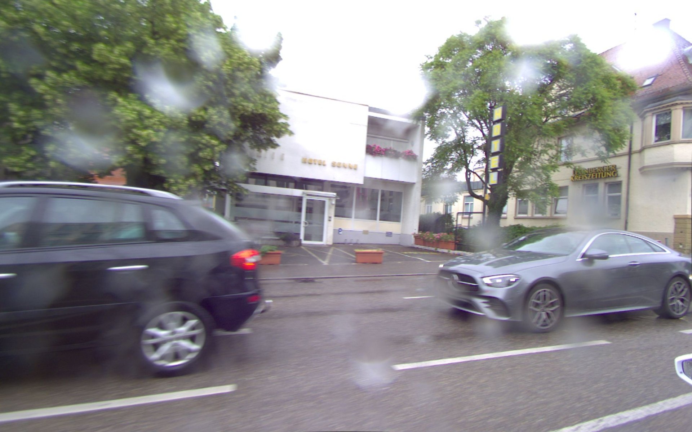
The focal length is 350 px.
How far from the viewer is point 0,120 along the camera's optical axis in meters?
10.1

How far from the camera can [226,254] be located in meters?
3.41

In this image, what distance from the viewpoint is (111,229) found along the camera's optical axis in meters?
3.09

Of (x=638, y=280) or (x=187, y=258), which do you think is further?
(x=638, y=280)

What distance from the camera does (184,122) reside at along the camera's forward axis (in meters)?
9.87

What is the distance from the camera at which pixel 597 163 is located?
71.6 ft

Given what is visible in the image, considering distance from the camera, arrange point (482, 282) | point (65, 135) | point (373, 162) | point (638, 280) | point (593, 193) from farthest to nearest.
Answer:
1. point (593, 193)
2. point (373, 162)
3. point (65, 135)
4. point (638, 280)
5. point (482, 282)

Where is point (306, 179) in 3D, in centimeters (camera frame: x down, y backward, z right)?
(-215, -2000, -236)

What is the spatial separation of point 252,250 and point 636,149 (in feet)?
77.7

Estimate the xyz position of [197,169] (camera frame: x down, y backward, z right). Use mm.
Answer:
(-1393, -10364, -4423)

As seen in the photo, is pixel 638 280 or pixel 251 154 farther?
pixel 251 154

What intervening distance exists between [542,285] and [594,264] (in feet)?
3.35

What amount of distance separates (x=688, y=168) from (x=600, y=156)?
12.3 ft

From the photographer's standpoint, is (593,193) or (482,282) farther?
(593,193)

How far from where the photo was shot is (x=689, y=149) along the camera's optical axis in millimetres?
17440

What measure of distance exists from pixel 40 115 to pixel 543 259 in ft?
38.7

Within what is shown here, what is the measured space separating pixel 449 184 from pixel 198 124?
19011mm

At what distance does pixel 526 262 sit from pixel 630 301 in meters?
2.08

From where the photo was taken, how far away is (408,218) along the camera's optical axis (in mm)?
19849

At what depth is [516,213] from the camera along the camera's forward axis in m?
27.7

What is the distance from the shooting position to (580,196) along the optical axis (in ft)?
75.1

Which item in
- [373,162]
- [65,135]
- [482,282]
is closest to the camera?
[482,282]

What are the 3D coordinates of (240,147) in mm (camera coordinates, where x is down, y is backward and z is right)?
(-2794, -14391, -4371)
